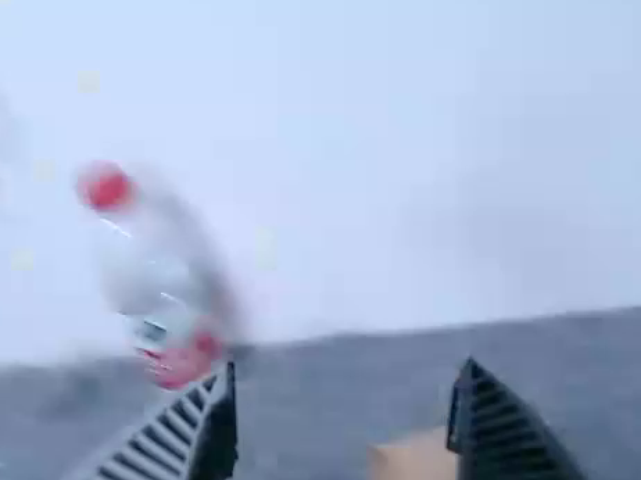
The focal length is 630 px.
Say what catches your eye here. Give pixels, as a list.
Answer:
- blurred bottle (154, 286)

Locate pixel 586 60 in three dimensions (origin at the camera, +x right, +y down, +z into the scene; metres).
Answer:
(0.157, -0.106, 0.390)

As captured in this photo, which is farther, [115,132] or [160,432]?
[115,132]

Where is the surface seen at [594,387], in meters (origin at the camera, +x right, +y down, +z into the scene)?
(0.203, 0.110, 0.478)

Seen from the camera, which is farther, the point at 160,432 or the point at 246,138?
the point at 246,138

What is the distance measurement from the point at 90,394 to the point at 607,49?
495 mm

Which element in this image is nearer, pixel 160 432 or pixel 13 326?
pixel 160 432

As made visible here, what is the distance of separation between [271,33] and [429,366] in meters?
0.28

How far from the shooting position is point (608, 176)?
44.7 cm

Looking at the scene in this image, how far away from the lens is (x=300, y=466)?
0.45 m

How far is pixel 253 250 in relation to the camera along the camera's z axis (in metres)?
0.52

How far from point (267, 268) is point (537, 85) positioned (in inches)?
9.82

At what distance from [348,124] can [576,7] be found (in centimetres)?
15.1

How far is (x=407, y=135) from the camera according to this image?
0.44 meters

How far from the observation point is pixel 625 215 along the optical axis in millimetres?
469

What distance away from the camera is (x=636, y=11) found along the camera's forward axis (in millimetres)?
370

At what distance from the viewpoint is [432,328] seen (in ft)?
1.77

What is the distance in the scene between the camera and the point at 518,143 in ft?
1.41
